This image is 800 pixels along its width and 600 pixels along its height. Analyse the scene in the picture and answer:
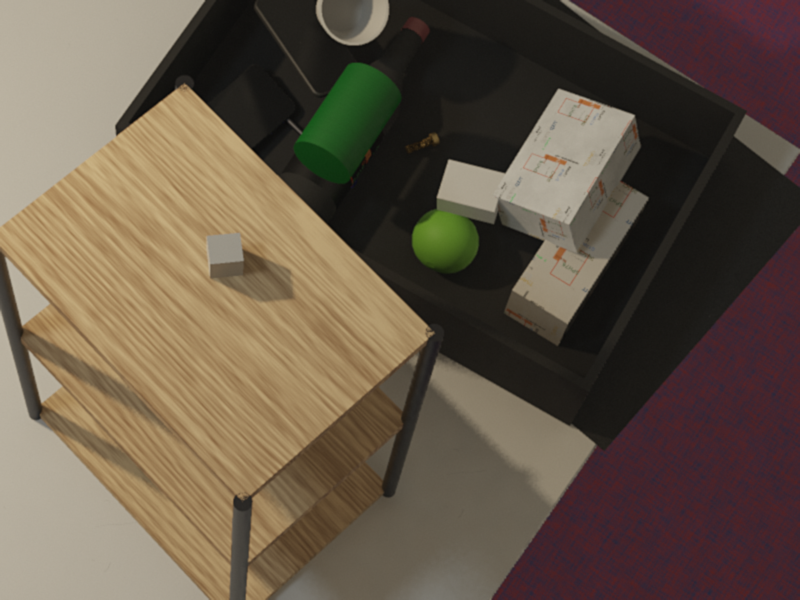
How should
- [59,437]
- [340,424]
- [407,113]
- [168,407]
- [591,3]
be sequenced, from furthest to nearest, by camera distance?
1. [591,3]
2. [407,113]
3. [59,437]
4. [340,424]
5. [168,407]

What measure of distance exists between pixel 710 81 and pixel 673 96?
3.487 feet

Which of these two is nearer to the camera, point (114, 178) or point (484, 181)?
point (114, 178)

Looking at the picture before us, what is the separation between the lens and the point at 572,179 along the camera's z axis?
7.158ft

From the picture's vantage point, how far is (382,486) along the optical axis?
2149 millimetres

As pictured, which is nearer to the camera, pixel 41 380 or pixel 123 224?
pixel 123 224

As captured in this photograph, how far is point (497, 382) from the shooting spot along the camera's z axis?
221.9cm

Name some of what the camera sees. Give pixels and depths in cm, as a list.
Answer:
- box (469, 191): 219.9 cm
- mug (347, 123): 212.7 cm

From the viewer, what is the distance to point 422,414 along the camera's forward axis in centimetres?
220.8

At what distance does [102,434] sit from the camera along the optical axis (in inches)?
84.64

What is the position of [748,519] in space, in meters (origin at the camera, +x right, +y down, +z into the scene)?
(0.541, 0.340, 3.035)

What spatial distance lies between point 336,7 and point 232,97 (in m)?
0.161

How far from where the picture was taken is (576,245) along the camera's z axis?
2196 mm

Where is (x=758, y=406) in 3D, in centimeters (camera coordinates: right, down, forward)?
(56.9, 16.9, 310.7)

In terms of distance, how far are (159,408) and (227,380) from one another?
0.207 ft

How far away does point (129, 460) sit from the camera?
84.31 inches

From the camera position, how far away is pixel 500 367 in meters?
2.177

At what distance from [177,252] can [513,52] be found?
2.579 ft
